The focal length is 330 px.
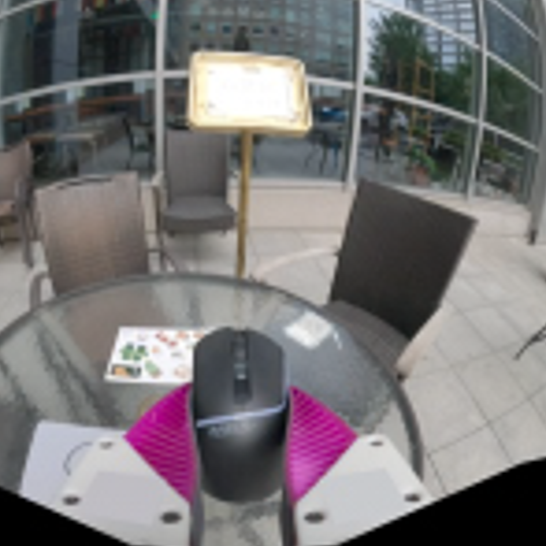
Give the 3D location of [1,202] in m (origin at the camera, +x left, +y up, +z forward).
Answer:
(2.419, 0.629, 2.111)

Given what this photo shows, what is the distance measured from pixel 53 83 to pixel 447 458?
392.5cm

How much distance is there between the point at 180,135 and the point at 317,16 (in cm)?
167.6

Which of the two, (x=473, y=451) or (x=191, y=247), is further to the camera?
(x=191, y=247)

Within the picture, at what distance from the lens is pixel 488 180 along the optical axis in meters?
3.497

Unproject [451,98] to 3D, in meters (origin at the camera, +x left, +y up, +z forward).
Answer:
(-2.063, 1.890, 2.811)

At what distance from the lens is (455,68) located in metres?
2.626

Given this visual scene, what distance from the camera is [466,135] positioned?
3.092 metres

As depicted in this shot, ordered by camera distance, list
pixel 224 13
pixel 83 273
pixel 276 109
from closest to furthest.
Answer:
pixel 276 109 → pixel 83 273 → pixel 224 13

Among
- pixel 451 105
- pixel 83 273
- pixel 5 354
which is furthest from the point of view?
pixel 451 105

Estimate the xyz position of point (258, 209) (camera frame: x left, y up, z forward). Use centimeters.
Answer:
(13.2, 59.1, 300.9)

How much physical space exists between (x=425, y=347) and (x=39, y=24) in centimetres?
368.7

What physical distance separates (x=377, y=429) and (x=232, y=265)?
201.4cm

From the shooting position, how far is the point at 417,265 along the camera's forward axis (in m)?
1.154

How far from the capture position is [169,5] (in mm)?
1895

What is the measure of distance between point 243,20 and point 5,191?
8.560ft

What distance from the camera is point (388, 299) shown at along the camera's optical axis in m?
1.260

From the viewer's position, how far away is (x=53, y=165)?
2.494 m

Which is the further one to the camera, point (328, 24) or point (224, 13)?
point (328, 24)

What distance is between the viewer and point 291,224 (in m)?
3.157

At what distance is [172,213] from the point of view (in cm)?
217.7

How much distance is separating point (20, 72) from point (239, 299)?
3.201 metres

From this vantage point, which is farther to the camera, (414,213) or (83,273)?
(83,273)
